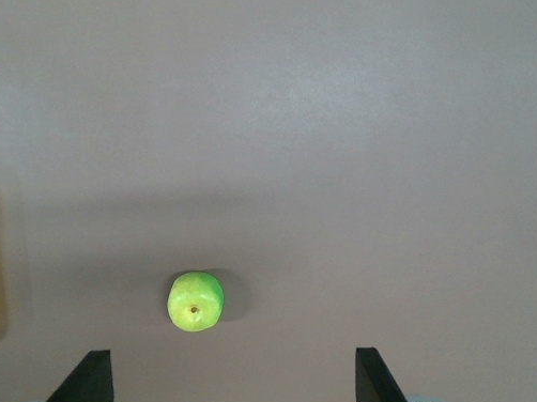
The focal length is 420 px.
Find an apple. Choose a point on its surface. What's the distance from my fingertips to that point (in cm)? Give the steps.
Where the fingertips would meet: at (234, 356), depth ≈ 16.4 cm
Apple: at (196, 303), depth ≈ 55.6 cm
Forward = object depth - fingertip depth = 55.6 - 16.4 = 39.2 cm
Right of the fingertips ≈ -7.7 cm
Down from the fingertips ≈ 7.1 cm
Total distance = √(forward² + right² + down²) = √(39.2² + (-7.7)² + 7.1²) = 40.6 cm
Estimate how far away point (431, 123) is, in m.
0.588
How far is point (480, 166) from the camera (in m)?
0.598
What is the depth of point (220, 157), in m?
0.592
